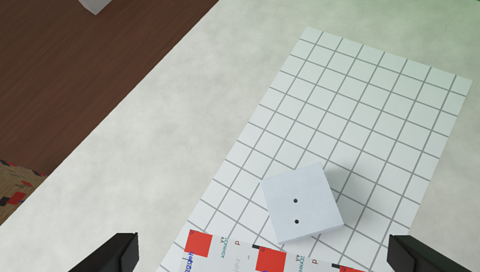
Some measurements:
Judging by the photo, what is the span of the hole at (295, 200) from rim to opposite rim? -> 6 mm.
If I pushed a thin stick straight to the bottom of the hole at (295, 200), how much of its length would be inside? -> 11 mm.
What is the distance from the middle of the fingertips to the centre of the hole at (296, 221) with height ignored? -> 44 mm.
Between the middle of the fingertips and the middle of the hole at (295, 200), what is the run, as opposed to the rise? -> 72 mm.
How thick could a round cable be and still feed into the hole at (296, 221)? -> 6 mm.
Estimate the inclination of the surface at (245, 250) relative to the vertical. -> 90 deg.
